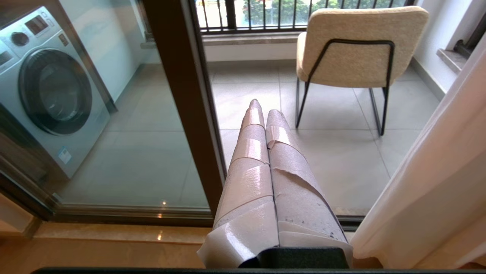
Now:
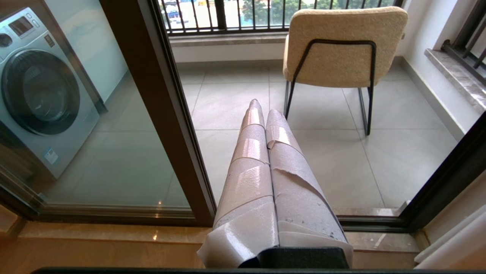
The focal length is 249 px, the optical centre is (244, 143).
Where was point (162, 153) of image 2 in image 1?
[186, 153]
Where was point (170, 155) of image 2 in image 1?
[195, 155]
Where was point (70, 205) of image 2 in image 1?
[85, 205]
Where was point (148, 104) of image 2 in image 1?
[178, 103]
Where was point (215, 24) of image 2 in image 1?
[225, 24]
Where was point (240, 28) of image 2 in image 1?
[250, 28]
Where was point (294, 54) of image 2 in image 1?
[311, 54]
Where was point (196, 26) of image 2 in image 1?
[205, 26]
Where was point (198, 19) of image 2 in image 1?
[207, 19]
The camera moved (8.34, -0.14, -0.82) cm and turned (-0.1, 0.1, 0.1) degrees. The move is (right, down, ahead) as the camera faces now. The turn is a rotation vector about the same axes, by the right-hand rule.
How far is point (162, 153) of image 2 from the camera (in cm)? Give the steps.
Match in image 1: (186, 153)
Lens distortion: small
Corrected for the turn = (186, 153) rotated by (0.1, -0.1, -0.1) degrees = (186, 153)
Parallax in x = 186 − 162 = 24 px
Pixels from centre = 186 − 244 = -58 px
Depth = (focal length × move right − pixels from centre × move ahead) / parallax = (249 × 8.34 − (-58) × (-0.82)) / 24 = (2076.66 − 47.56) / 24 = 2029.1 / 24 = 84.5 cm
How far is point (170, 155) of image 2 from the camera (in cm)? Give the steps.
Match in image 1: (195, 155)
Lens distortion: small
Corrected for the turn = (195, 155) rotated by (0.1, -0.1, -0.1) degrees = (195, 155)
Parallax in x = 195 − 170 = 25 px
Pixels from centre = 195 − 244 = -49 px
Depth = (focal length × move right − pixels from centre × move ahead) / parallax = (249 × 8.34 − (-49) × (-0.82)) / 25 = (2076.66 − 40.18) / 25 = 2036.48 / 25 = 81.5 cm
